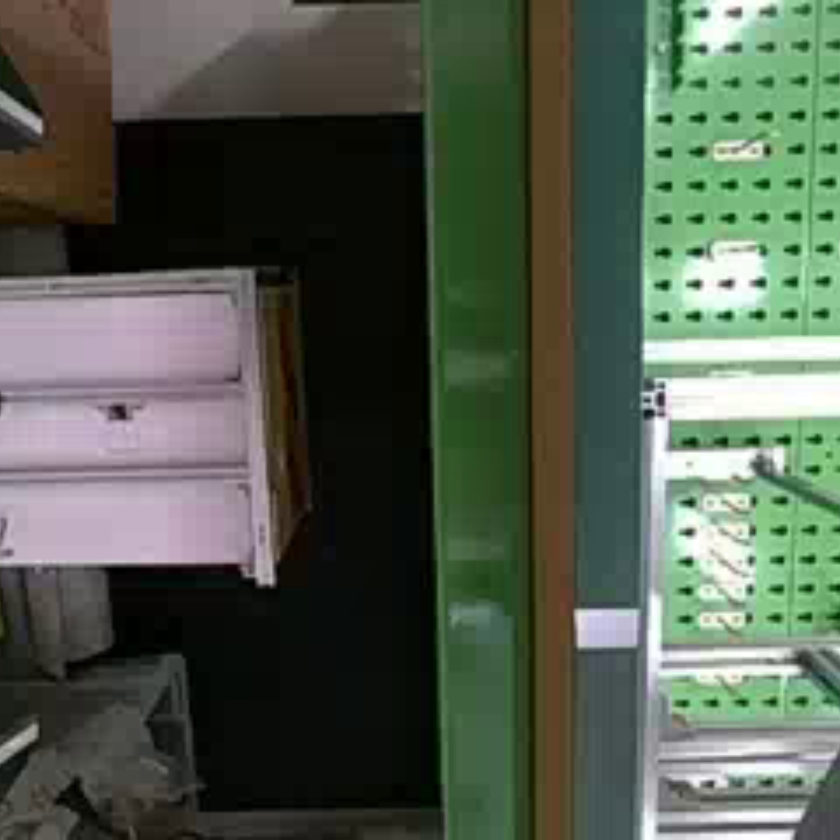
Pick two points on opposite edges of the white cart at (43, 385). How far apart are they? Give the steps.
Actual size ≈ 33.1 cm
Edges: (43, 281), (43, 565)
Size in pixels = 565 − 281 = 284 px
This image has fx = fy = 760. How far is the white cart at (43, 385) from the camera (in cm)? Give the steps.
Distance from the camera = focal length × actual size / size in pixels = 760 × 33.1 / 284 = 88.6 cm
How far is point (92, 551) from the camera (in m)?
0.887
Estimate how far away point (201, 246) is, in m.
1.215
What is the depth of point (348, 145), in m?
1.186
